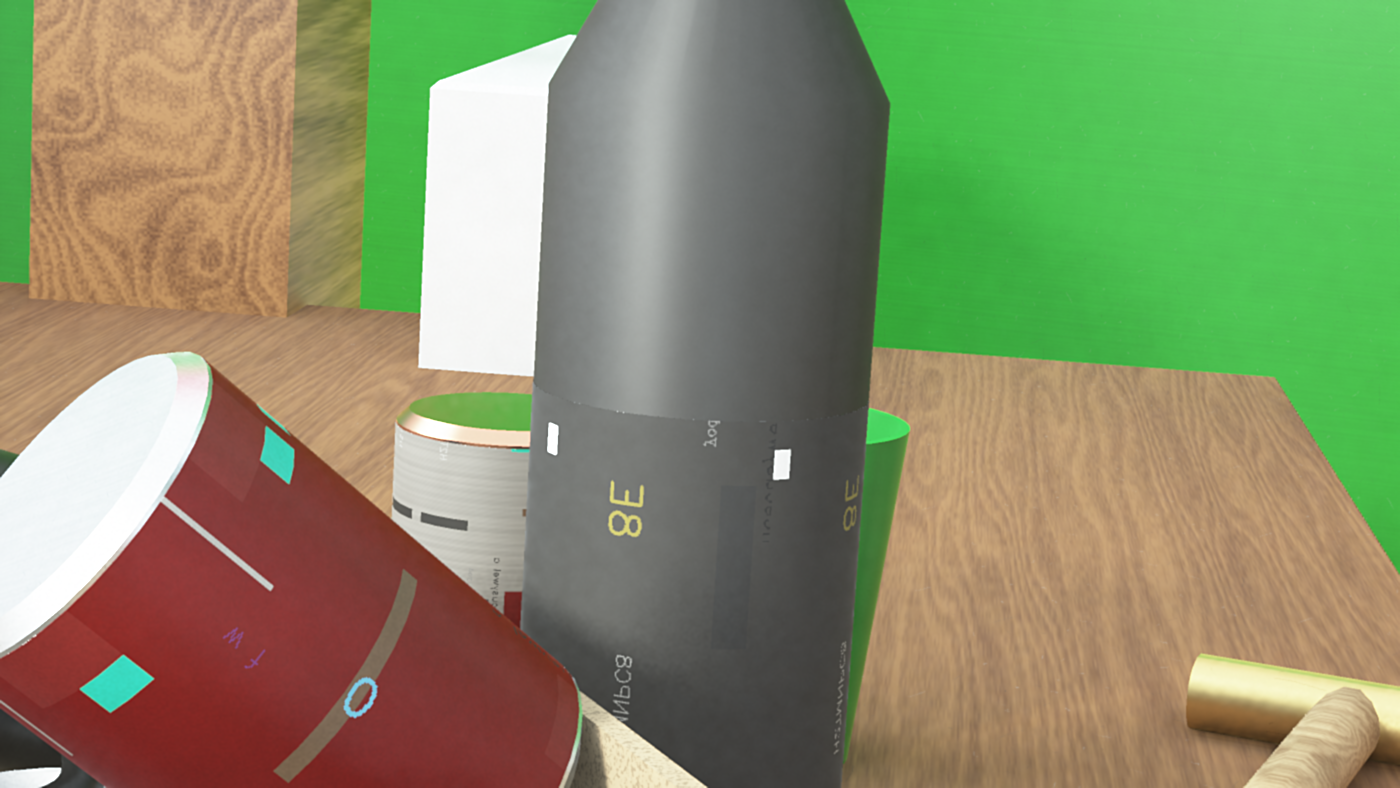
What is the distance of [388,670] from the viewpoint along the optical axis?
52.2 centimetres

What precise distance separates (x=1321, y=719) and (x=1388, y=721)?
1.65 inches

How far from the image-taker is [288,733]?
514 millimetres

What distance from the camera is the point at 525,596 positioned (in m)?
0.735

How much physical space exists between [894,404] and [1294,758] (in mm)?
718

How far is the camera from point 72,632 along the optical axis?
0.496m

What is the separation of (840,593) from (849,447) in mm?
39

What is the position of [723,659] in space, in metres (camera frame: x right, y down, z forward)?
(0.006, 0.067, 0.705)

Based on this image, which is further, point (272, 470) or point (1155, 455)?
point (1155, 455)

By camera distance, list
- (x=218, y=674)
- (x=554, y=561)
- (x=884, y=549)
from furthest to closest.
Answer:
1. (x=884, y=549)
2. (x=554, y=561)
3. (x=218, y=674)

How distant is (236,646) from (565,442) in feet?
0.698

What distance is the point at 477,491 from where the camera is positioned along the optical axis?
89.3 centimetres

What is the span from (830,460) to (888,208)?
2249mm

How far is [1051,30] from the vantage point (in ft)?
9.369

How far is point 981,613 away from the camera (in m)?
1.140

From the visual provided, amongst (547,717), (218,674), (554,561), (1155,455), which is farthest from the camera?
(1155,455)

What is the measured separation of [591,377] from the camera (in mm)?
701

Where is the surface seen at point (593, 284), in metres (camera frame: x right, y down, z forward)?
(-0.026, -0.027, 0.698)

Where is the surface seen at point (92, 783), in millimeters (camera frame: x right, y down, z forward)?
(-133, 85, 614)

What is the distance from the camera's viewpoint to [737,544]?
0.700m

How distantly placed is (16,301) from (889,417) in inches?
37.69

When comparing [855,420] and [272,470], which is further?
[855,420]
